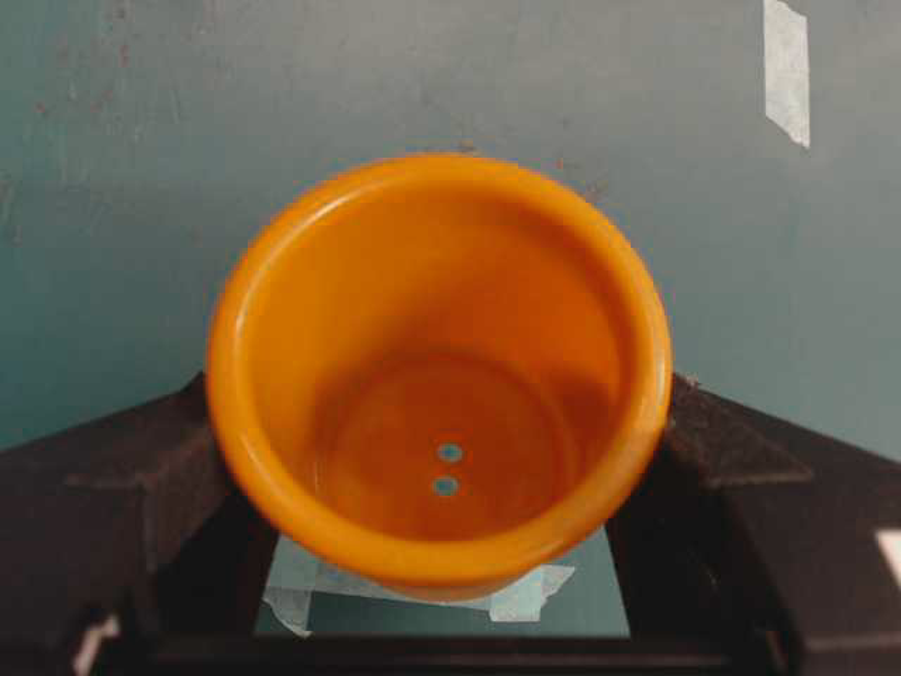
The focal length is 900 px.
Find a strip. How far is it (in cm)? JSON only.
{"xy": [787, 72], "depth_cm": 24.2}
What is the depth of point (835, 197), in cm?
23.5
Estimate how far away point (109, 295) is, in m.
0.225
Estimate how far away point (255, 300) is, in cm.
11.3
